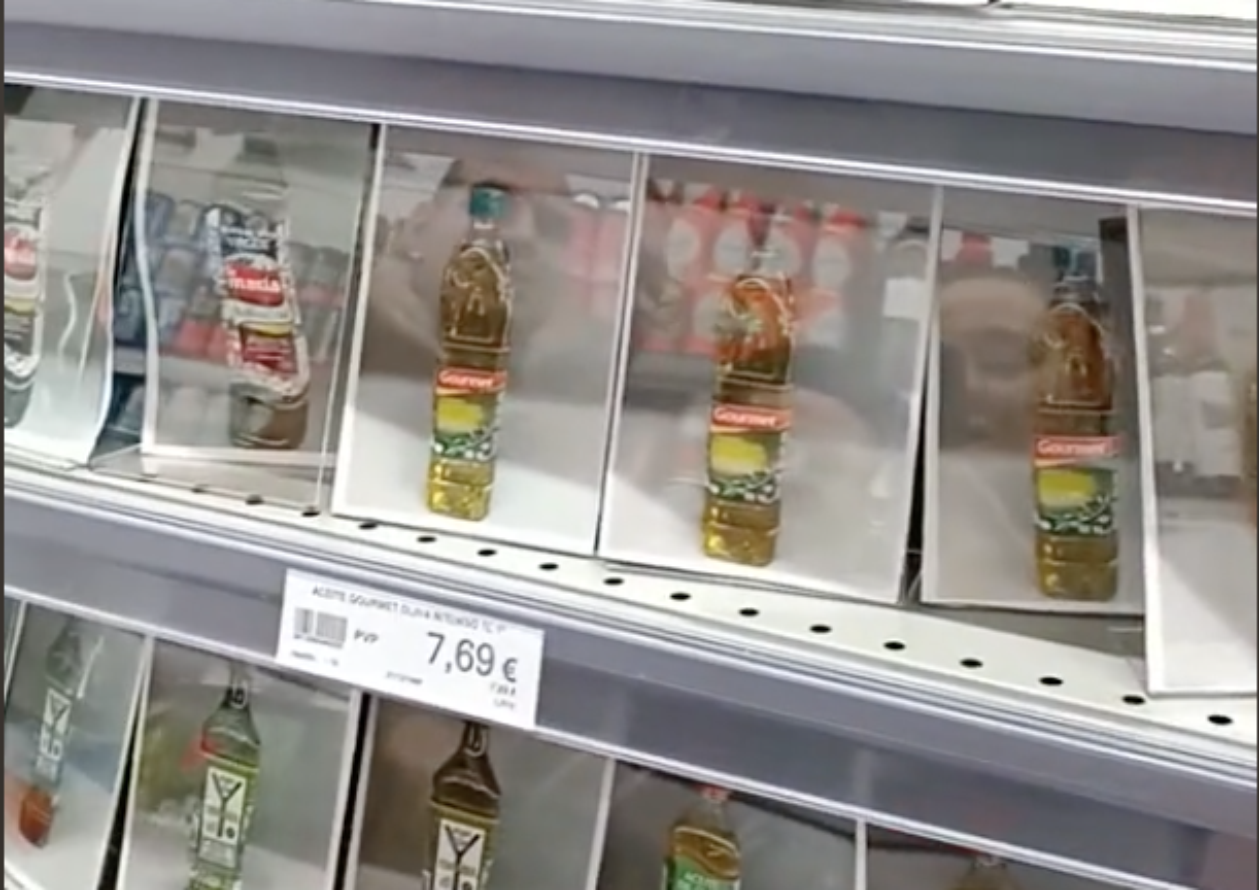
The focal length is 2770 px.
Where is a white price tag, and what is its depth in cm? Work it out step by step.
Position in the image: (413, 649)
Endpoints: (283, 614), (540, 685)
Span in the image = √((540 − 283)² + (685 − 614)²) = 267 px
Physical span ≈ 10.3 cm
Distance from the camera = focal length × physical span / span in the image = 2770 × 10.3 / 267 = 106.9 cm
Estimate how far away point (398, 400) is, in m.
1.17
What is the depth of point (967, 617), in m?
1.06
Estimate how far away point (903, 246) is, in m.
1.08
